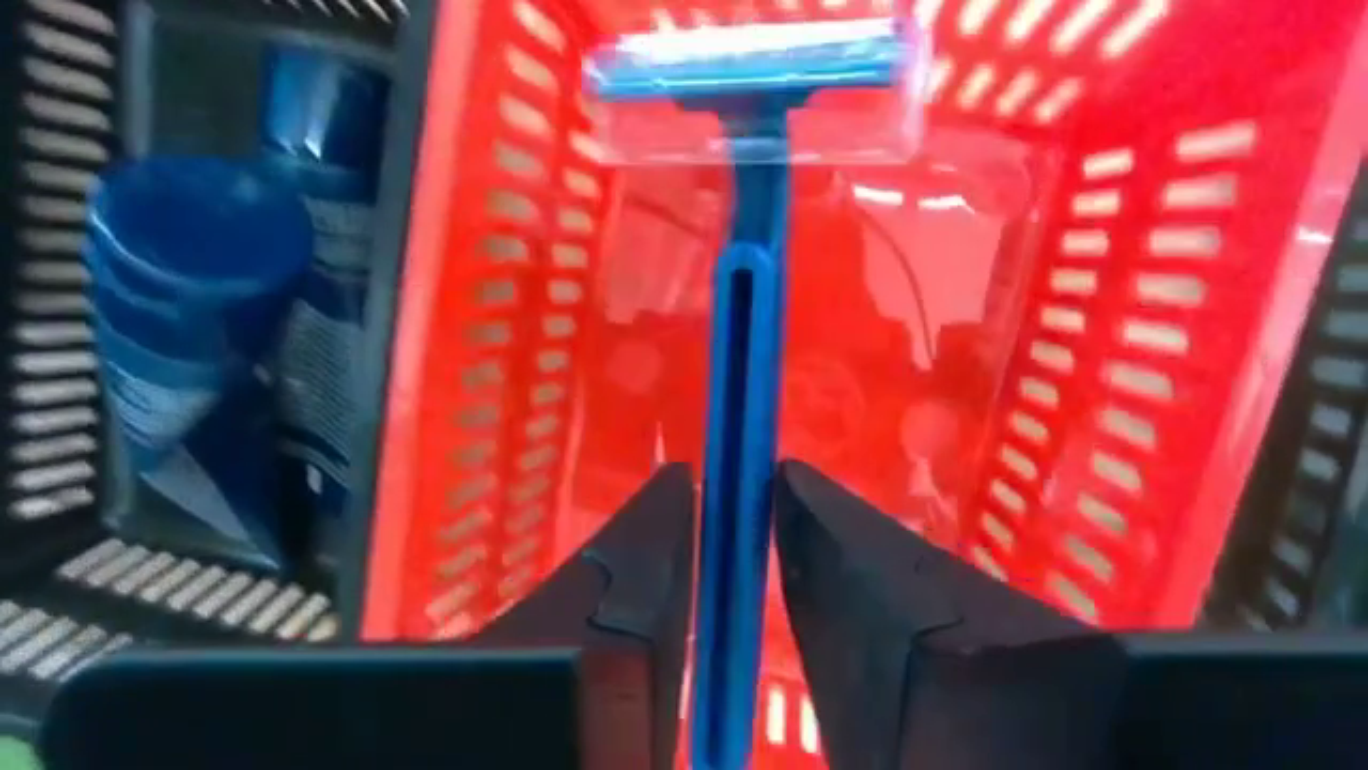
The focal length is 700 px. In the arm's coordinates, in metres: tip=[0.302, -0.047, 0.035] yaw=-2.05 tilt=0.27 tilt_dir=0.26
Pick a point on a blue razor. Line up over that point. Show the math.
Blue razor: at (736, 321)
Where the gripper would land: (748, 500)
Offset right in the image ≈ -0.001 m
Offset up in the image ≈ 0.029 m
Image right, in the arm's axes = (cos(yaw), sin(yaw)) = (cos(-2.05), sin(-2.05)) = (-0.461, -0.887)
Image up, in the arm's axes = (-sin(yaw), cos(yaw)) = (0.887, -0.461)
Move = offset right × image right + offset up × image up = -0.001 × (-0.461, -0.887) + 0.029 × (0.887, -0.461) = (0.026, -0.012) m
New position = tip + move = (0.302, -0.047) + (0.026, -0.012) = (0.328, -0.059) m
Distance to move = √(0.026² + (-0.012)²) = 0.029 m
Lined up to begin with (within 0.02 m)? 0.029 ≥ 0.02, so no
